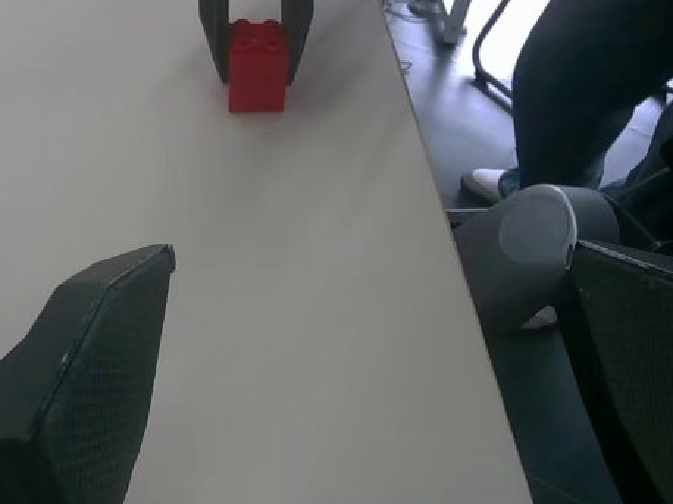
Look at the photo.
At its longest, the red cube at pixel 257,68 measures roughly 47 mm.
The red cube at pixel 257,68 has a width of 30 mm.
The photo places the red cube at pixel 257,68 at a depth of 296 mm.
